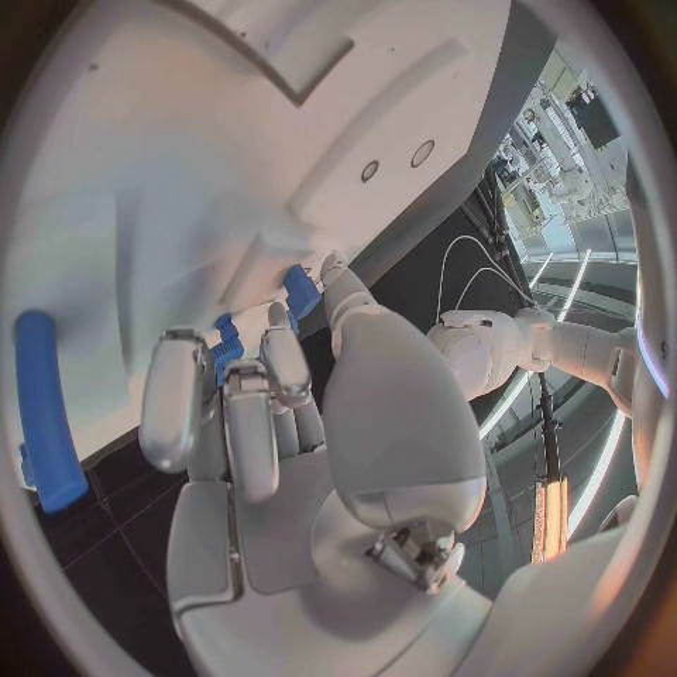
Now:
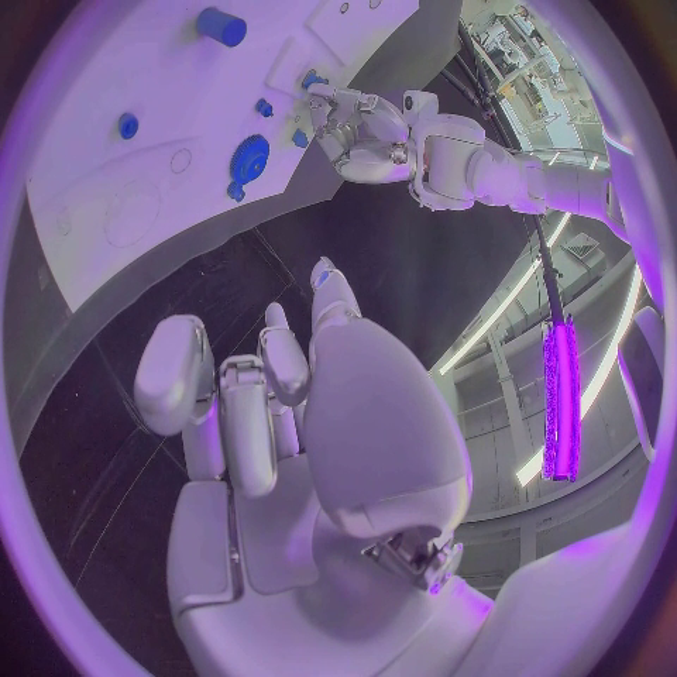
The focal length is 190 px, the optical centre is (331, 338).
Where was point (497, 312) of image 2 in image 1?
[491, 422]
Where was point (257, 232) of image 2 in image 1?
hidden
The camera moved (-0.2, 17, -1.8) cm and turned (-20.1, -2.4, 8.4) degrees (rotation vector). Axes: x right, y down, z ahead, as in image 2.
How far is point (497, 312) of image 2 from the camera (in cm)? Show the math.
In image 1: (491, 422)
Lens distortion: too large to triangulate
Depth ≈ 178.8 cm
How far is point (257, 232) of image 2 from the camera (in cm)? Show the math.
In image 1: hidden, so can't triangulate
Depth ≈ 88.6 cm
